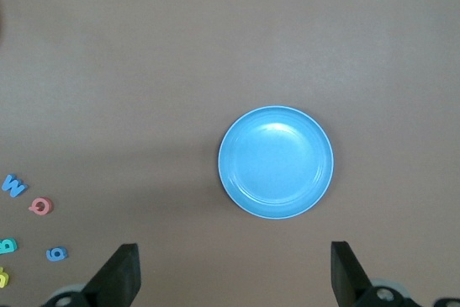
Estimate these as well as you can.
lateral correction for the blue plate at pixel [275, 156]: Right.
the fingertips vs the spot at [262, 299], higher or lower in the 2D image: Higher.
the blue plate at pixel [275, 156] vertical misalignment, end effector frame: 1.4 inches down.
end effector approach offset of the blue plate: 16.1 inches.
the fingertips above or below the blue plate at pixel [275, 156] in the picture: Below.
